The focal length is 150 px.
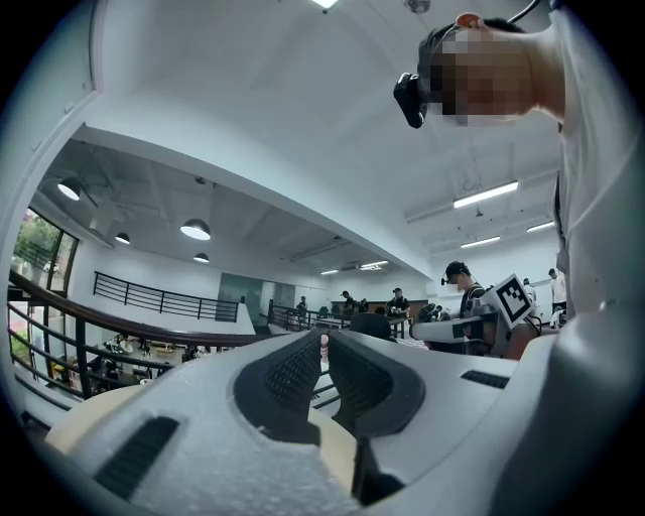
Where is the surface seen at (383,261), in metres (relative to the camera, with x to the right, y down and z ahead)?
(2.540, 0.239, 6.170)

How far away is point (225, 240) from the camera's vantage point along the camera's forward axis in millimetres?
5792

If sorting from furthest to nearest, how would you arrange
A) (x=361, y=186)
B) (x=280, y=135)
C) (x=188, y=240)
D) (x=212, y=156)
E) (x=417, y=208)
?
(x=188, y=240) > (x=417, y=208) > (x=361, y=186) > (x=280, y=135) > (x=212, y=156)

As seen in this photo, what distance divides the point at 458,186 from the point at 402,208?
1.479 meters

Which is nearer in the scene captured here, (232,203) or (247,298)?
(232,203)

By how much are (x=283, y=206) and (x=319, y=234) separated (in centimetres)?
384.0

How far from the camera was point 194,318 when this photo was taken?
4.733 m

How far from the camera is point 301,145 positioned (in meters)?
1.676

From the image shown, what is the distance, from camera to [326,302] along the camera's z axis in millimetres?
6931

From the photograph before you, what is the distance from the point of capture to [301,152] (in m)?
1.646

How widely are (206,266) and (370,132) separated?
7137 mm

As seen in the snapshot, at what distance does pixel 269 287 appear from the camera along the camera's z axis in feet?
23.866

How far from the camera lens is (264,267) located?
6.797m

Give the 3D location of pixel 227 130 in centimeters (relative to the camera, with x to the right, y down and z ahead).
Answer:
(-89.6, -117.3, 103.6)

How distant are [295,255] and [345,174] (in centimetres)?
534.3

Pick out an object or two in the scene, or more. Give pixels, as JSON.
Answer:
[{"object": "straw", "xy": [324, 347]}]

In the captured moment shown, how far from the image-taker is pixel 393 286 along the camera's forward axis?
6.059 metres

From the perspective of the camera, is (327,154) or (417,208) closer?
(327,154)
